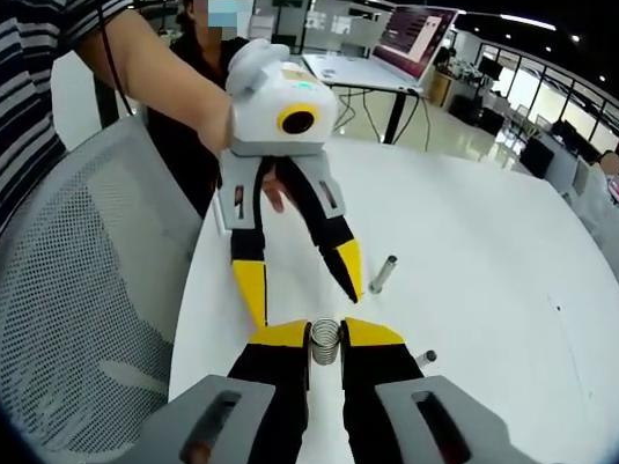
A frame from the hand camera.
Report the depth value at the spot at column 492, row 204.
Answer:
0.45 m
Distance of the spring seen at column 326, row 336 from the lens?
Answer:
0.12 m
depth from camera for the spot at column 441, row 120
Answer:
3.64 m
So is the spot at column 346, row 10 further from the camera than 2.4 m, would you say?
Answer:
Yes
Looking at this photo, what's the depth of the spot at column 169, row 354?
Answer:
0.21 m
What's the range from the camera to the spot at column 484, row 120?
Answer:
3.74 m
